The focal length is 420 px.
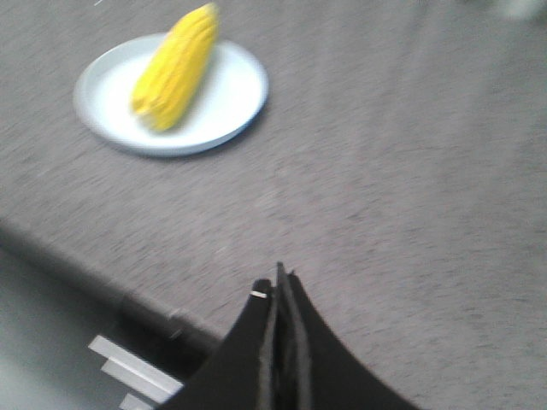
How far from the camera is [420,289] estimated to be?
329 mm

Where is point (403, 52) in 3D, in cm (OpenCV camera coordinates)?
(17.4, -18.7, 55.5)

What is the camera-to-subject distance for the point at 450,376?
0.946 feet

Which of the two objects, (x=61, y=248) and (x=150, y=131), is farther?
(x=150, y=131)

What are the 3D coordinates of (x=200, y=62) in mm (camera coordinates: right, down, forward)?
(-73, -138, 440)

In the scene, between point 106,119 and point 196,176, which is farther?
point 106,119

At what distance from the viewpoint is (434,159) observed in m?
0.43

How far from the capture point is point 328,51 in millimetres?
538

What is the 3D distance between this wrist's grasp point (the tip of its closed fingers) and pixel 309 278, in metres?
0.21

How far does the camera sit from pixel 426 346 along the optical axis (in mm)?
300

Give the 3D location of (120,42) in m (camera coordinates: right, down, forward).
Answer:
(-0.179, -0.182, 0.504)

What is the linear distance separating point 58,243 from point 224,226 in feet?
0.42

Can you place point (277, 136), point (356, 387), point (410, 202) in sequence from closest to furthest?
point (356, 387) → point (410, 202) → point (277, 136)

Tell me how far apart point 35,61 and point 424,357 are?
1.571ft

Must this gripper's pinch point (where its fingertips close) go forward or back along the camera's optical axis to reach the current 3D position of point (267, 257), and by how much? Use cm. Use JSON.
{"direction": "forward", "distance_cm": 21.7}

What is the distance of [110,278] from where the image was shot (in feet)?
1.02

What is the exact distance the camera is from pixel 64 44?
48.9 centimetres

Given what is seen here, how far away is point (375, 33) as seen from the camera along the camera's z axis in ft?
1.90

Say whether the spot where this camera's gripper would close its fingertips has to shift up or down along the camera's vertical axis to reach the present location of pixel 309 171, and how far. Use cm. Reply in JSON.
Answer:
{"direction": "up", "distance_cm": 5.5}

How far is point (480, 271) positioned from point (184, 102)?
30.5 centimetres

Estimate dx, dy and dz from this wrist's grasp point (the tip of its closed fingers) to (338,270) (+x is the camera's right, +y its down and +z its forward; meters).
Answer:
(0.050, 0.028, 0.216)

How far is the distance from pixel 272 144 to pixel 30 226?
221 millimetres

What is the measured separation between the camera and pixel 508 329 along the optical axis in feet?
1.03

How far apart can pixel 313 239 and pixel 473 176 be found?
187mm

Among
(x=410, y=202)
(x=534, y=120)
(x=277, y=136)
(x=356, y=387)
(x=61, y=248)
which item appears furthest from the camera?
(x=534, y=120)

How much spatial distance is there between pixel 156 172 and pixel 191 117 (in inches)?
3.09

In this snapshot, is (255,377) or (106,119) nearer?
(255,377)
